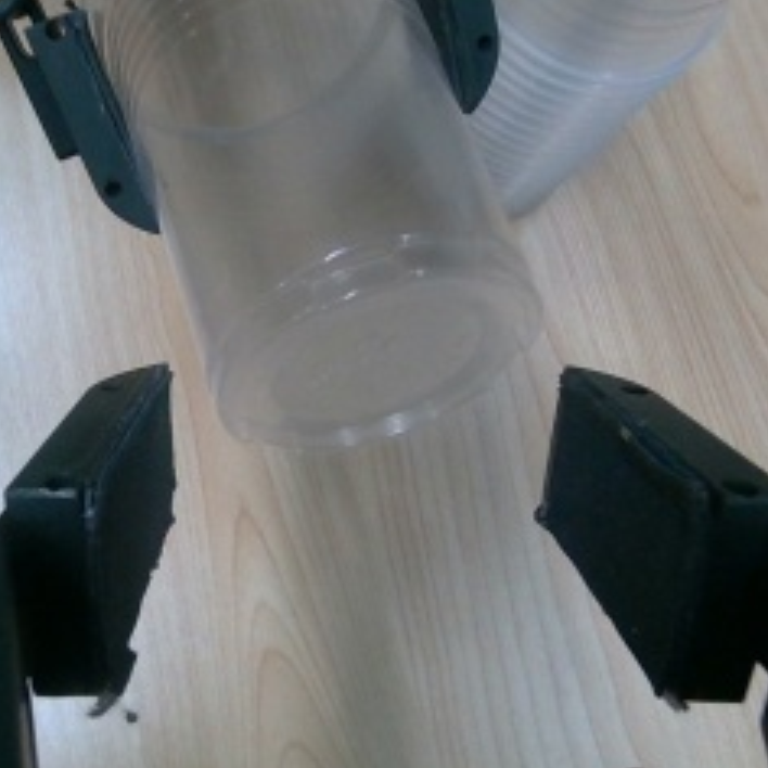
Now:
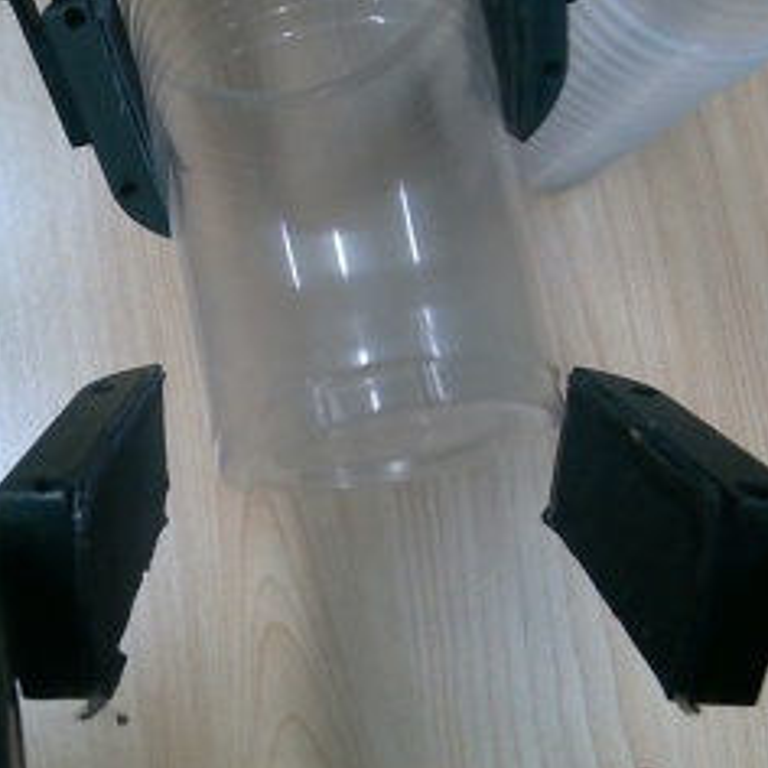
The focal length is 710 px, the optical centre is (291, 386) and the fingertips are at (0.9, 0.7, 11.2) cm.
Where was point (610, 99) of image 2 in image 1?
[542, 128]
